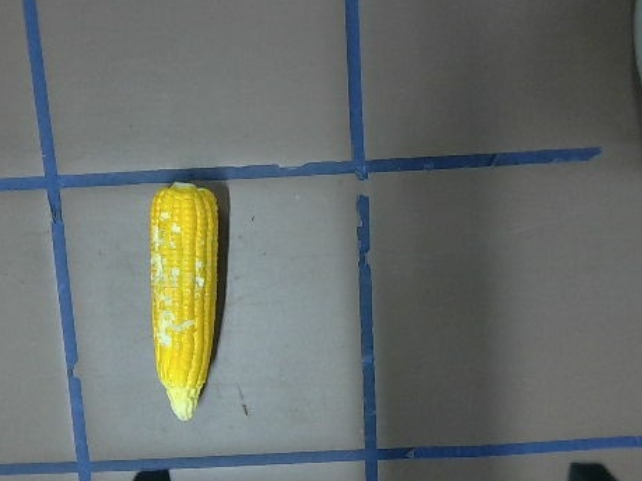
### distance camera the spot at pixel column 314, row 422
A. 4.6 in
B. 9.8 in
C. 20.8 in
C

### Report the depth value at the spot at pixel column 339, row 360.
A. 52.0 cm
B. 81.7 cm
A

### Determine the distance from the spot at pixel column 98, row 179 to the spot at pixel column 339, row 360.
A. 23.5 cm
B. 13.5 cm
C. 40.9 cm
A

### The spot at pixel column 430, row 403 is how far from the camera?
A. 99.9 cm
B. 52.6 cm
B

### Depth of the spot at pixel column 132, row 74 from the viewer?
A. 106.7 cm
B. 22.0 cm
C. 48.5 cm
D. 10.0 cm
C

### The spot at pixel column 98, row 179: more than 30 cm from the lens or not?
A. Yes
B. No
A

